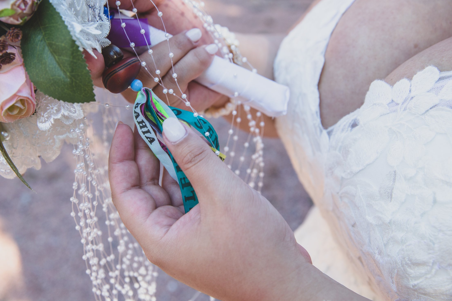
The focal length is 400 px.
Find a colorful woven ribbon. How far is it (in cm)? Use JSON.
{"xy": [154, 125], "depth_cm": 27.8}
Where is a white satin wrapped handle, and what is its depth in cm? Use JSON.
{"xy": [239, 83], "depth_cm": 32.8}
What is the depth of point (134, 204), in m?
0.256
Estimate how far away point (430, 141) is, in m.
0.240
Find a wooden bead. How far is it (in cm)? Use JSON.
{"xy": [121, 74], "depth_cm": 26.6}
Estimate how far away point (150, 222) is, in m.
0.248
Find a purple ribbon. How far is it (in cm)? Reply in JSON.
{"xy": [130, 32], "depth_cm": 30.0}
